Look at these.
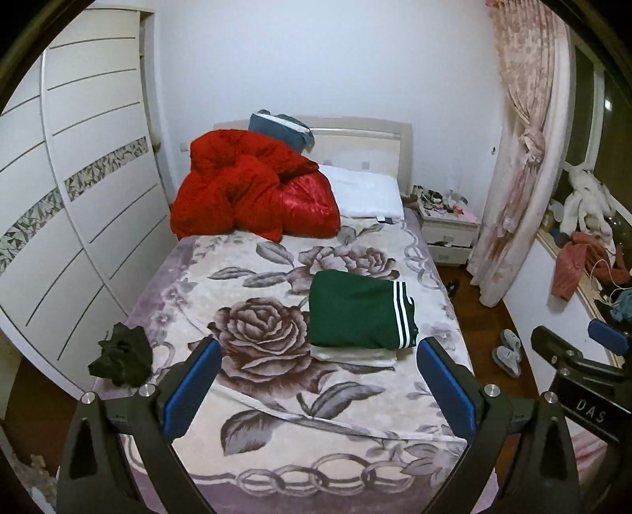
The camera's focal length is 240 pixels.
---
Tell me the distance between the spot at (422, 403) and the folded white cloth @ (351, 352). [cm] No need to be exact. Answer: Roughly 26 cm.
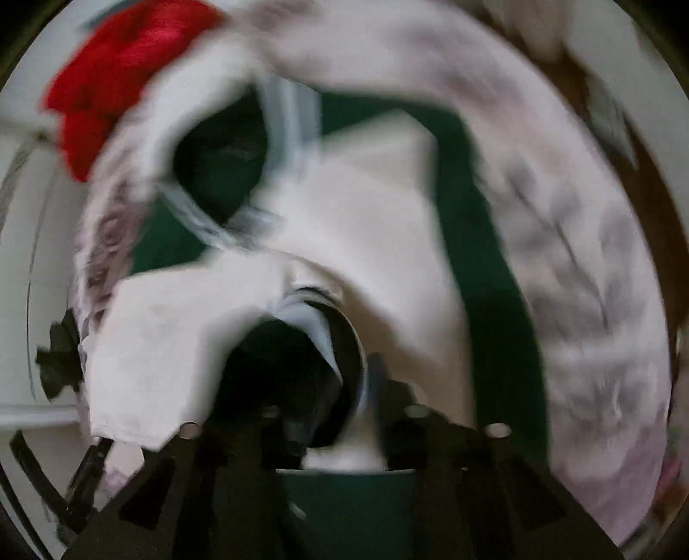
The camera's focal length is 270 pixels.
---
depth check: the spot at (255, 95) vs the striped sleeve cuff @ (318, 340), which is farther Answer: The spot at (255, 95).
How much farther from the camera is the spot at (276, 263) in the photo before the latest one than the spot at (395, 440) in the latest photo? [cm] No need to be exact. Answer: 94 cm.
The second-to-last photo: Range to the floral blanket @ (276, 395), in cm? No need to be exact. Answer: Roughly 58 cm.
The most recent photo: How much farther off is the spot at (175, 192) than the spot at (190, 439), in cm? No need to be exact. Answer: Roughly 13 cm.
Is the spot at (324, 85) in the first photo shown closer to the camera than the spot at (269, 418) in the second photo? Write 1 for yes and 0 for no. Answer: 0
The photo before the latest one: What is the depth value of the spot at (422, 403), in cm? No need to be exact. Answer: Roughly 54 cm.
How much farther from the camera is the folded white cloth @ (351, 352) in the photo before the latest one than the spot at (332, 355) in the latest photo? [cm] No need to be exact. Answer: 54 cm.
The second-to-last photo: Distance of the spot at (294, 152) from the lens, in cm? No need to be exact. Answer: Roughly 124 cm.
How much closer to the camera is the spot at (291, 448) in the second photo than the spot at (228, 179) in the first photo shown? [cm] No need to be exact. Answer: 102 cm.
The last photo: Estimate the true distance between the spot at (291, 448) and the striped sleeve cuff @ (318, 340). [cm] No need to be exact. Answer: Roughly 6 cm.
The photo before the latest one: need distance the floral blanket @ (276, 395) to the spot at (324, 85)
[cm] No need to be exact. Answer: Roughly 170 cm.
